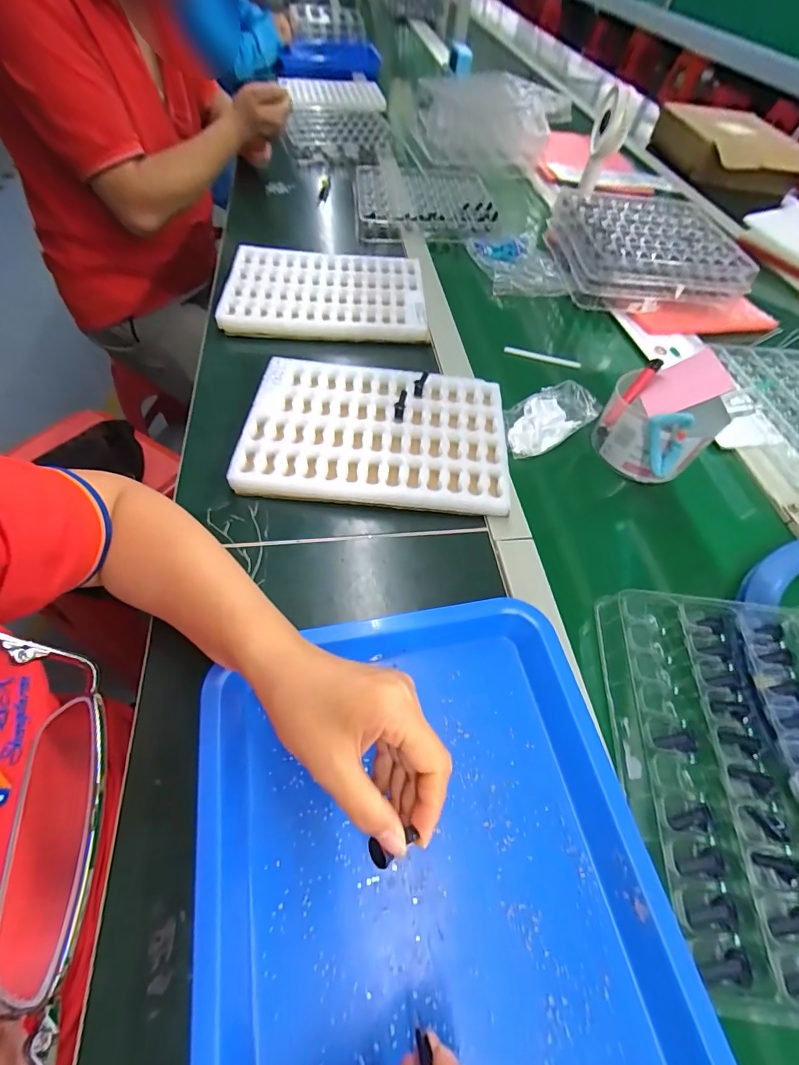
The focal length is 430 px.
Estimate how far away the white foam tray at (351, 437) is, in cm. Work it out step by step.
Edge pixels: (244, 424), (506, 447)
True size ~ 28.8 cm
Size in the image = sqrt((506 - 244)**2 + (447 - 424)**2) = 263 px
Depth = focal length * true size / size in the image = 430 * 28.8 / 263 = 47.1 cm
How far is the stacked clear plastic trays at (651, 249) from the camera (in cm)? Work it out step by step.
Edge pixels: (548, 247), (756, 264)
True size ~ 34.6 cm
Size in the image = sqrt((756 - 548)**2 + (264 - 247)**2) = 209 px
Depth = focal length * true size / size in the image = 430 * 34.6 / 209 = 71.2 cm
